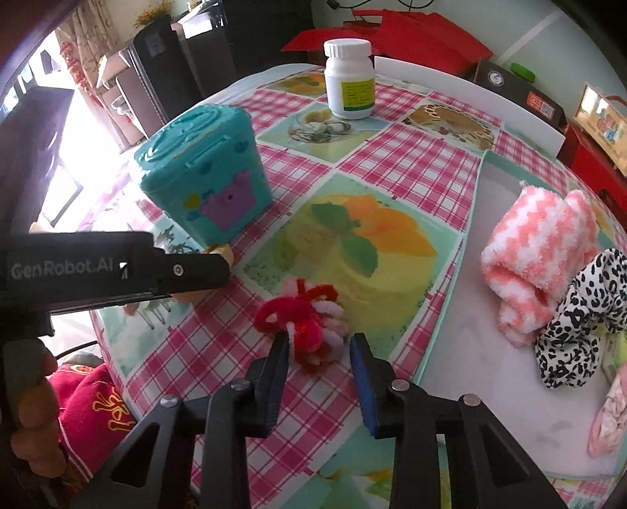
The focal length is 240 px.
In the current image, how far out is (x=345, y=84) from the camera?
0.647 ft

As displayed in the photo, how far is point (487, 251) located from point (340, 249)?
0.093 metres

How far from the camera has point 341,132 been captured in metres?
0.230

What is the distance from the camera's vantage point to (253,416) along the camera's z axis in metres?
0.064

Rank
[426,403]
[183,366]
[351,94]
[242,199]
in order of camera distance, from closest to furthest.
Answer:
[426,403] → [183,366] → [242,199] → [351,94]

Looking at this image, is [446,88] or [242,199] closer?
[242,199]

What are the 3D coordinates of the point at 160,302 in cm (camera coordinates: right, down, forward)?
(-12.0, 2.0, 15.4)

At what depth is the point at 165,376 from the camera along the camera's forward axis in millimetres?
124

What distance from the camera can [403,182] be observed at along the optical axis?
7.17 inches

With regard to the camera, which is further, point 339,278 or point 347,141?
point 347,141

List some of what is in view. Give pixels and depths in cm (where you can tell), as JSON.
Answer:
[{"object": "pink-and-white fuzzy sock", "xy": [541, 251]}, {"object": "white bottle", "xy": [349, 78], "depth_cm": 19.0}, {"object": "checked tablecloth", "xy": [220, 352], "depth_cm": 13.3}, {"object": "black-and-white spotted cloth", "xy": [576, 329]}]

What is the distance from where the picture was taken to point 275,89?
0.307 metres

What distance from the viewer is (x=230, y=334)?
0.139m

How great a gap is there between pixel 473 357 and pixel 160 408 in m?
0.152

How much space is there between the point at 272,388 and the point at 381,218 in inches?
5.29

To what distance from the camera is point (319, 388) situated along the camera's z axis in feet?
0.393

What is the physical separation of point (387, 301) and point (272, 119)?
0.865 ft

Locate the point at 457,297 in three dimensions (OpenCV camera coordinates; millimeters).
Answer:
(85, 13, 129)
